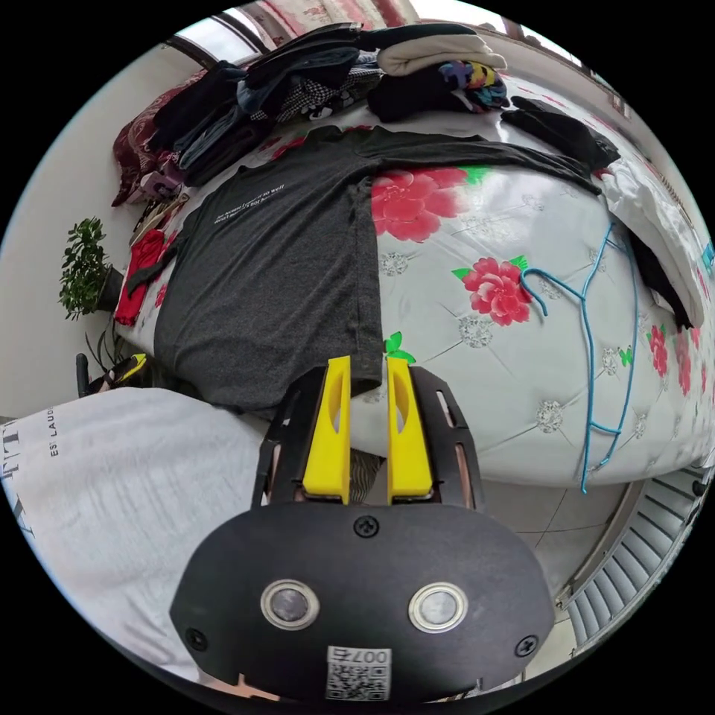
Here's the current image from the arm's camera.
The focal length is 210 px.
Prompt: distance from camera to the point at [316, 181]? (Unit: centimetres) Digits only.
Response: 27.2

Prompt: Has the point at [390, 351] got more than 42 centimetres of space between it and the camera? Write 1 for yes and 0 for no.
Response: 0

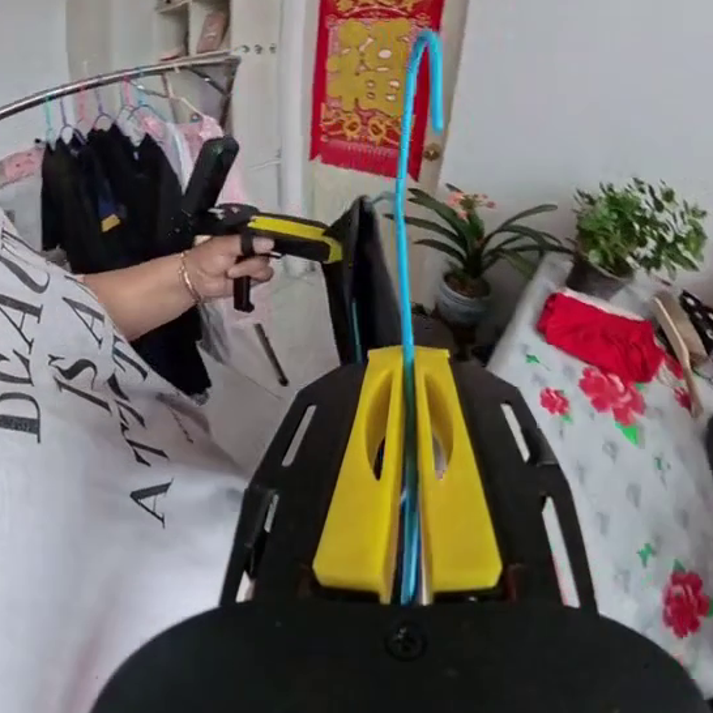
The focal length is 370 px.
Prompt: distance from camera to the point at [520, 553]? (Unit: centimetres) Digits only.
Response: 5.7

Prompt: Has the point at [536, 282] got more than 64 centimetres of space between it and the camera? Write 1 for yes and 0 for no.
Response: 1

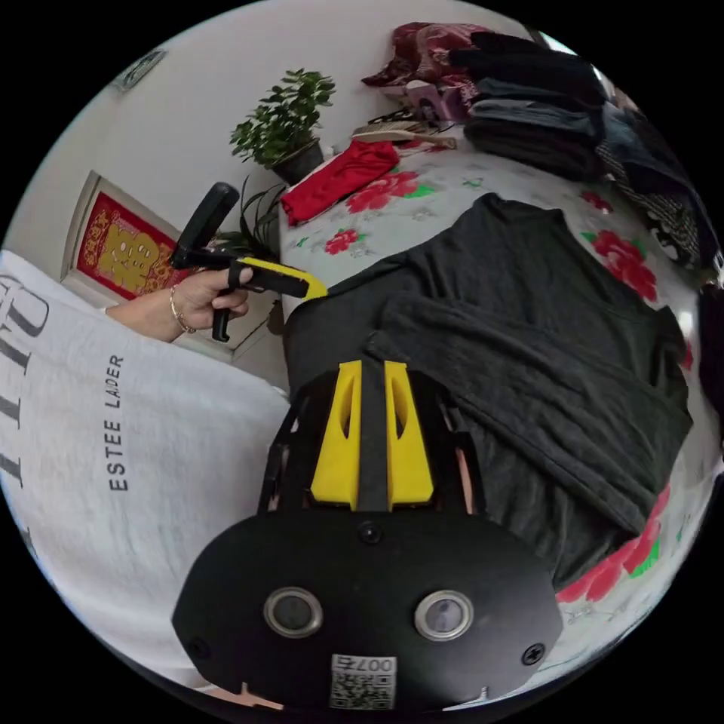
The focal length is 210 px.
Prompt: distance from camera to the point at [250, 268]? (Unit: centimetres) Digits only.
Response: 19.6

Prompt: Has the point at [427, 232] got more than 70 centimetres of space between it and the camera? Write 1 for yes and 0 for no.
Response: 0

